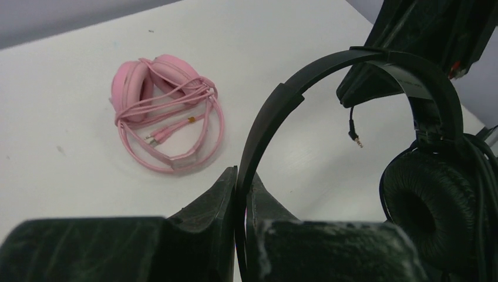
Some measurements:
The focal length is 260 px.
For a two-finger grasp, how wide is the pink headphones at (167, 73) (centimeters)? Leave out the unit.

18.0

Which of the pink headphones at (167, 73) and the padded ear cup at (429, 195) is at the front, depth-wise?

padded ear cup

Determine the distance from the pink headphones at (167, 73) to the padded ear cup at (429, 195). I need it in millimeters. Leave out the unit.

407

